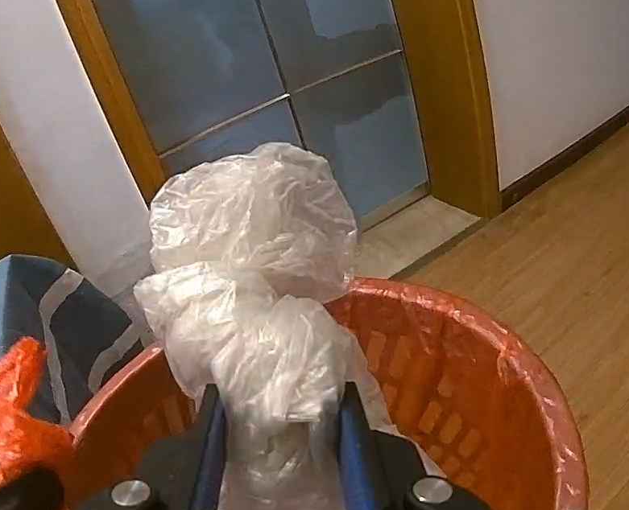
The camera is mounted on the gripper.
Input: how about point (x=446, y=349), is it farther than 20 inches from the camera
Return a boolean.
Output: False
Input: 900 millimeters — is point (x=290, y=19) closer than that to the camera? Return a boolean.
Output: False
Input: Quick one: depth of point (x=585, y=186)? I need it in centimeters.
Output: Approximately 161.4 centimeters.
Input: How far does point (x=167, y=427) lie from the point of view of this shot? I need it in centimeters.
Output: About 30.7 centimeters from the camera.
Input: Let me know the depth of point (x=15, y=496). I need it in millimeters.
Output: 121 millimeters from the camera.
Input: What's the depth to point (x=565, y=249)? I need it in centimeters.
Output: Around 137.5 centimeters.
